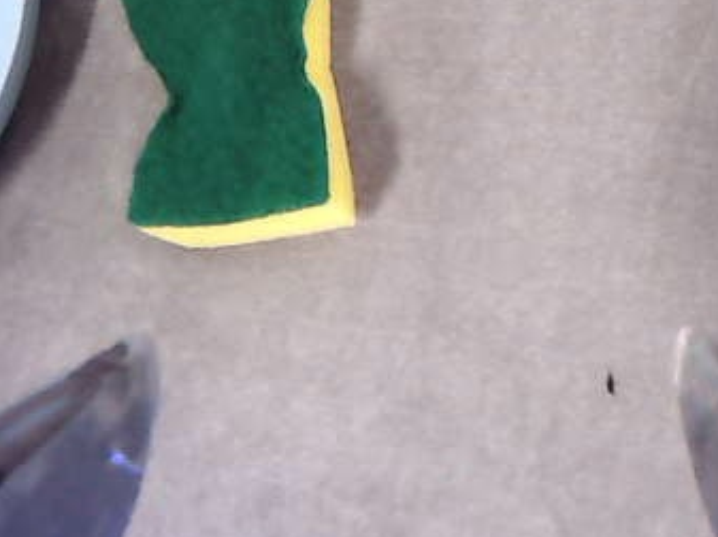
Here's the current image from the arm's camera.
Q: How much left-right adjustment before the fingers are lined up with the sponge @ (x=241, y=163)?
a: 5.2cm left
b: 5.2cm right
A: a: 5.2cm left
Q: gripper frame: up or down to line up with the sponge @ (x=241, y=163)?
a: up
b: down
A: b: down
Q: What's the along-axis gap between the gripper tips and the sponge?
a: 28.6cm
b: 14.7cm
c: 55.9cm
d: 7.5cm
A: b: 14.7cm
